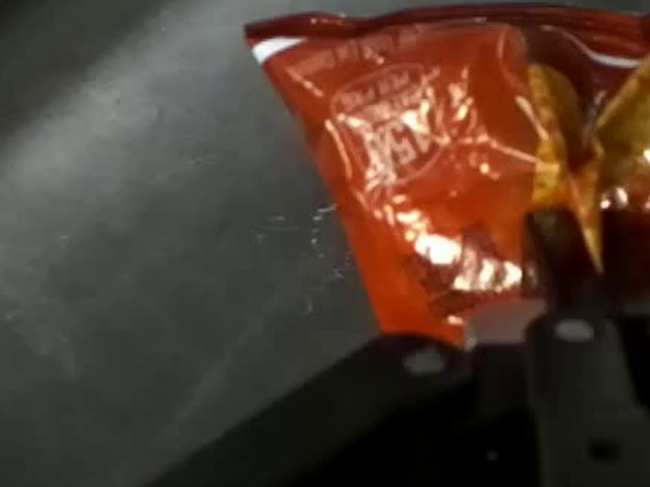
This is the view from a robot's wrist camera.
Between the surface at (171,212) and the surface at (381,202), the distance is 244 mm.
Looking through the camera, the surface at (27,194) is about 406 mm away.
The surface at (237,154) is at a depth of 396 mm.
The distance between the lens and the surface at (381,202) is 171 mm.
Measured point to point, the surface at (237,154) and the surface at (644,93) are 252 mm apart.
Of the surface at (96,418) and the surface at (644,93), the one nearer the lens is the surface at (644,93).
